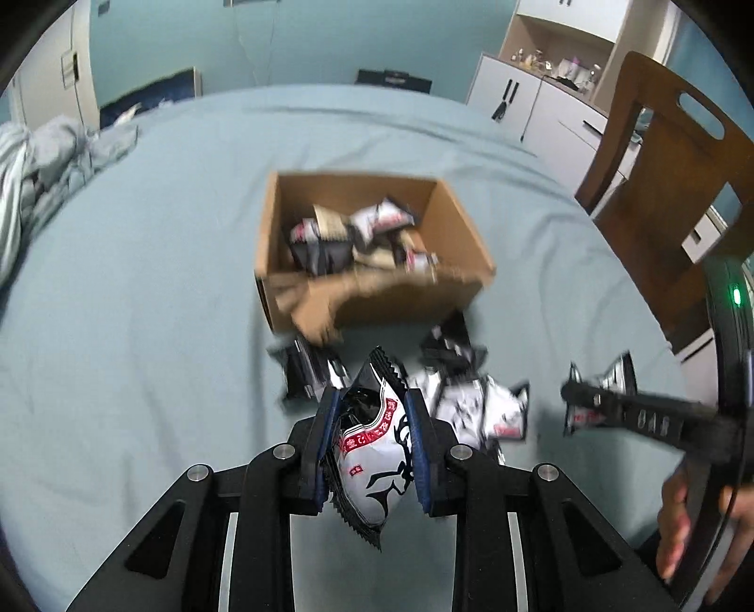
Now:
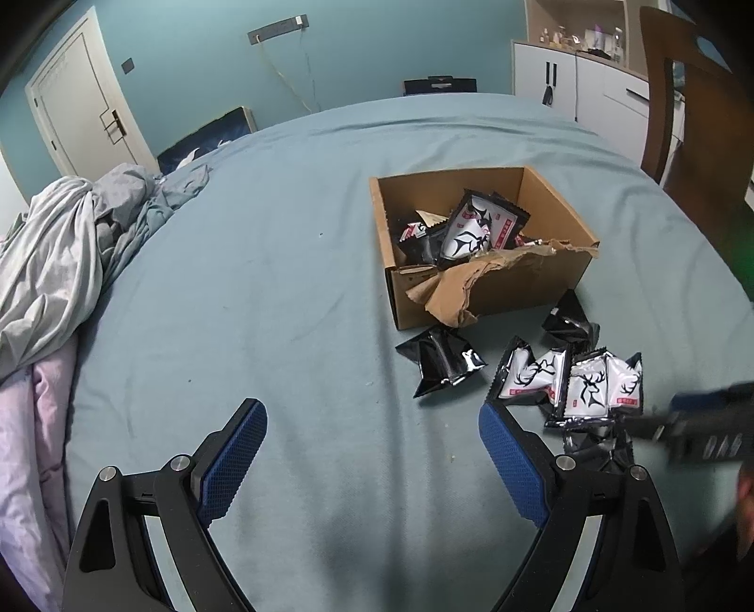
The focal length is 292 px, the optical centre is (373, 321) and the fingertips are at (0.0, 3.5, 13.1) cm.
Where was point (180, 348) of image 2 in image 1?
[74, 327]
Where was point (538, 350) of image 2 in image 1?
[413, 368]
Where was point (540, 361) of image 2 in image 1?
[409, 380]
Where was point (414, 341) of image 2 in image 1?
[283, 348]
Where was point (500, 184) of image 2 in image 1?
[408, 194]
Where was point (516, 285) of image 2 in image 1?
[397, 302]
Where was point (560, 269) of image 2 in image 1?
[447, 291]
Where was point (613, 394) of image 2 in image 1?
[491, 423]
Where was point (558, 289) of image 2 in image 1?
[445, 308]
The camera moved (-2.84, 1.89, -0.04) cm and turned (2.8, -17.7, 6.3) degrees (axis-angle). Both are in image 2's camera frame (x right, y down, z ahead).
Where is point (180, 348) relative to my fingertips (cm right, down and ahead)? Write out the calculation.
In image 1: (74, 327)
Lens distortion: too large to triangulate
Depth ≈ 27.0 cm
Right of the camera ≈ -21.4 cm
Down from the camera ≈ 3.0 cm
Offset = (right, down, depth) − fingertips = (-21.4, 3.0, 27.0) − (0.0, 3.5, 13.1) = (-21.4, -0.5, 13.9) cm
Between the fingers? no
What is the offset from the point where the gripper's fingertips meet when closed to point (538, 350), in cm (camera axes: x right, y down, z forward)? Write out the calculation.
In image 1: (413, 368)
Lens distortion: too large to triangulate
Depth ≈ 21.3 cm
Right of the camera ≈ 13.7 cm
Down from the camera ≈ 2.5 cm
Offset = (right, down, depth) − fingertips = (13.7, 2.5, 21.3) − (0.0, 3.5, 13.1) = (13.7, -1.0, 8.2) cm
Between the fingers? no
